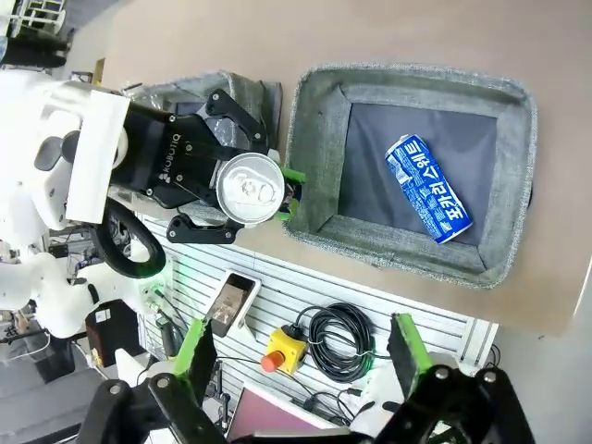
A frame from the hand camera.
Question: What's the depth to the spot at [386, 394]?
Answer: roughly 47.4 centimeters

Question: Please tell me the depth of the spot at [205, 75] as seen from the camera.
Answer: roughly 44.1 centimeters

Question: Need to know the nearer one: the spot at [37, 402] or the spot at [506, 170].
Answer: the spot at [506, 170]

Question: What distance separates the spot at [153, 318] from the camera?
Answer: roughly 95.1 centimeters

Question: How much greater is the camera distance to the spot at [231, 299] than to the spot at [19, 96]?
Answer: roughly 53.9 centimeters

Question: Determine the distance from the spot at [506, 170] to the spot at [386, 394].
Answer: roughly 37.6 centimeters

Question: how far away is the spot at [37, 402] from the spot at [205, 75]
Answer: roughly 424.4 centimeters

